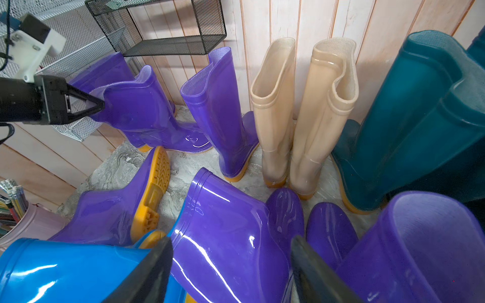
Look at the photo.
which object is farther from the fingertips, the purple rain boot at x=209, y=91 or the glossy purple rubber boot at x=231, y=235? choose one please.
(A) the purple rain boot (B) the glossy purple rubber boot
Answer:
A
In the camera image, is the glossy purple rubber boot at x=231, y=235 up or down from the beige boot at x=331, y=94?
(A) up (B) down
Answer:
B
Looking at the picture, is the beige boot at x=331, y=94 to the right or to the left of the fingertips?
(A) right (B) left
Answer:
A
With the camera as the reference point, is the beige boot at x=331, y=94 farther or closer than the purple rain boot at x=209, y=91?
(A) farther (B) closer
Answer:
B
